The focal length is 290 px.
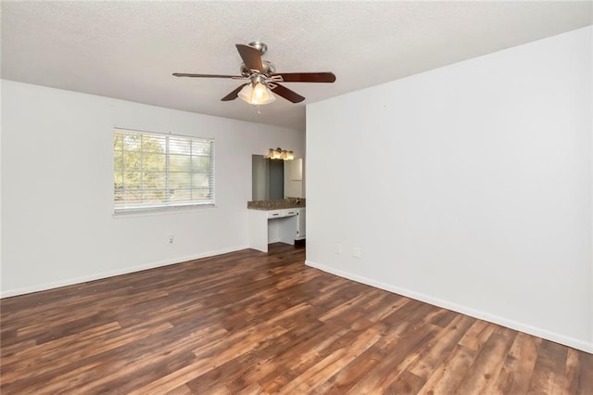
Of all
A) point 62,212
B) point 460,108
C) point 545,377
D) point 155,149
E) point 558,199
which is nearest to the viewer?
point 545,377

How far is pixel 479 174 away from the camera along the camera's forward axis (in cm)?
278

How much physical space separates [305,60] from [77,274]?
12.8 ft

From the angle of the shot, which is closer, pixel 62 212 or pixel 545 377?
pixel 545 377

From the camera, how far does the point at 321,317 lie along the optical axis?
2824 mm

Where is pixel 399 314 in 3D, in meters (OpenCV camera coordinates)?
(1.03, 1.17, 2.89)

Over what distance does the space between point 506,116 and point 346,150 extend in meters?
1.80

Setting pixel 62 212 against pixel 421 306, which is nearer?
pixel 421 306

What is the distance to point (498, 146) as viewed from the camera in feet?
8.77

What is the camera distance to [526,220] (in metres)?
2.54

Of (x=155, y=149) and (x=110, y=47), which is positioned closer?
(x=110, y=47)

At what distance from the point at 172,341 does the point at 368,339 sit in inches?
64.5

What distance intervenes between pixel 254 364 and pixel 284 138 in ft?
15.9

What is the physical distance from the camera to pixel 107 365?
2.11 metres

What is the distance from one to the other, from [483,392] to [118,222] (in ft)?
14.6

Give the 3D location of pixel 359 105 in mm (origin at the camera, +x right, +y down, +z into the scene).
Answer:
(818, -1188, 3730)

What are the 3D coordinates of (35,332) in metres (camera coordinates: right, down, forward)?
(-2.31, 1.20, 2.57)

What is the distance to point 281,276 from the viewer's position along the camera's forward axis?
4.01 meters

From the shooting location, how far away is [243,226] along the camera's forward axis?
559cm

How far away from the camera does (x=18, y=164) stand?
3367 mm

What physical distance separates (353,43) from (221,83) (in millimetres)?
1640

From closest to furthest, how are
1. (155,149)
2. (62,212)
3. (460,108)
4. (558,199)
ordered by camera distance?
(558,199) < (460,108) < (62,212) < (155,149)

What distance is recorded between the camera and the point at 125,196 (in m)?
4.28
